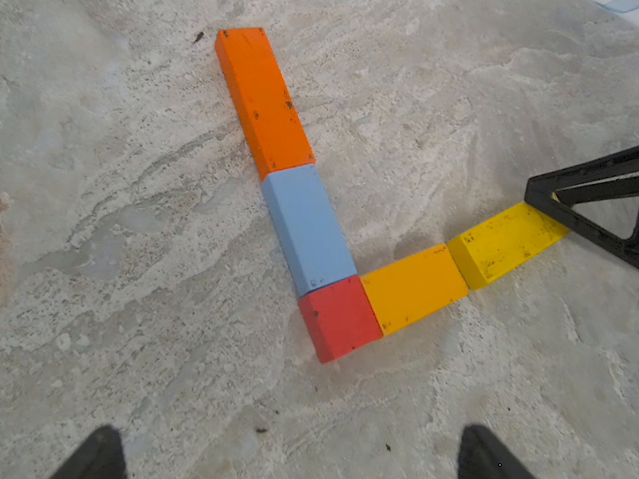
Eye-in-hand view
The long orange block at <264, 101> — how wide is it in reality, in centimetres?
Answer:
About 3.2 centimetres
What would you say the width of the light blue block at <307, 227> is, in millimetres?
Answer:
About 32 millimetres
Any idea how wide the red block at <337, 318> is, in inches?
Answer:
About 1.3 inches
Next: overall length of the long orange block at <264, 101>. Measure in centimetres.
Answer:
About 8.6 centimetres
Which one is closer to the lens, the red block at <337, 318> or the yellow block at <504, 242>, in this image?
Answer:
The red block
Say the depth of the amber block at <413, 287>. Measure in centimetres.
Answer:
About 25.2 centimetres
